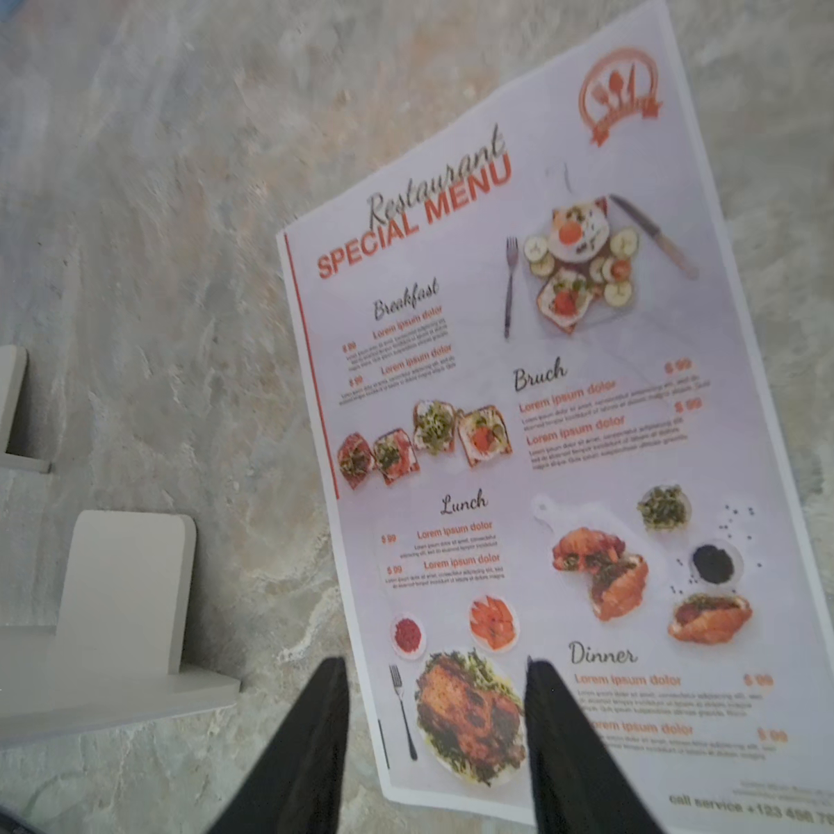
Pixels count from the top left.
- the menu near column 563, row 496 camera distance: 20.4cm
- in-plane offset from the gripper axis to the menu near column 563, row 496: 4.9cm to the right, 3.2cm down
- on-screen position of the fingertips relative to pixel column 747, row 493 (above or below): below
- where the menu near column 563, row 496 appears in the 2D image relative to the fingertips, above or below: above
